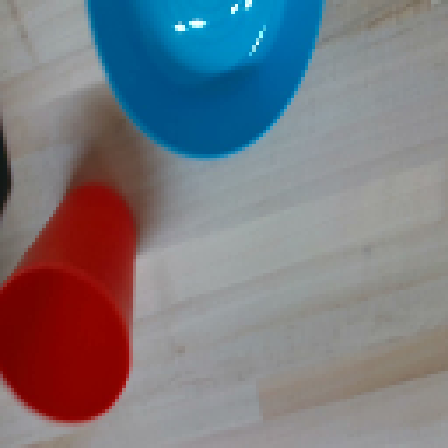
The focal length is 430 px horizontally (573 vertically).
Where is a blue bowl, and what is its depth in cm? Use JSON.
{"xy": [218, 103], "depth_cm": 24.9}
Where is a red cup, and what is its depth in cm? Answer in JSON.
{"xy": [64, 309], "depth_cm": 27.0}
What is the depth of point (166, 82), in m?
0.25
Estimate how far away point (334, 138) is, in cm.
27.2
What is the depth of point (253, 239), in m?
0.29
